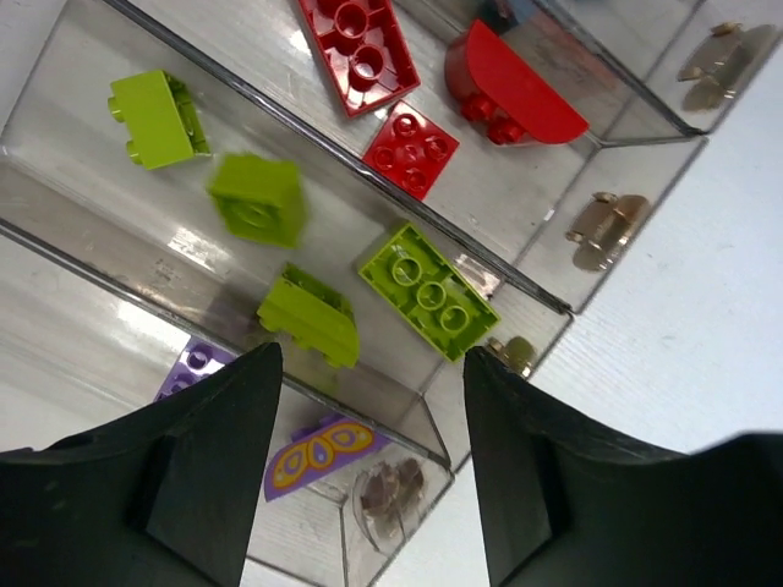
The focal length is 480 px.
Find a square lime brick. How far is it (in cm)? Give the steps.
Position in the image: (253, 190)
Edge pixels: (208, 188), (305, 208)
Size in pixels = sqrt((305 - 208)**2 + (208 - 188)**2) = 99 px
Real size ~ 4.2 cm
Depth = focal length * real size / size in pixels = 480 * 4.2 / 99 = 20.4 cm
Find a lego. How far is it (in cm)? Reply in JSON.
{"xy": [153, 104], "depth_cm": 17.3}
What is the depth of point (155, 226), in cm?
21.3
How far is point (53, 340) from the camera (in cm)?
22.0
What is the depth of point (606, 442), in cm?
7.6
